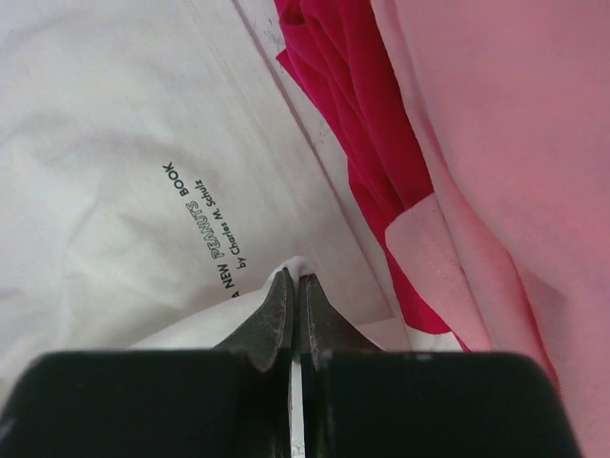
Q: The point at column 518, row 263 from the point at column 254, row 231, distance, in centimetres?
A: 13.8 cm
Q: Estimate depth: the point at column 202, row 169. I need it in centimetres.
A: 21.1 cm
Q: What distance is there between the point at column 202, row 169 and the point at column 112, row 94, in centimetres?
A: 6.9 cm
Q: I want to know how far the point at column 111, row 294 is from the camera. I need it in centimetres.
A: 25.1 cm
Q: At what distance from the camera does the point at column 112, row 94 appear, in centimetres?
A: 21.5 cm
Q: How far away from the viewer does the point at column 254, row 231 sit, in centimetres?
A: 21.2 cm
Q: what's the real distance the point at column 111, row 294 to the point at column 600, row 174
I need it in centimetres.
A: 26.5 cm
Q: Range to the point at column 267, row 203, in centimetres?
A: 20.6 cm
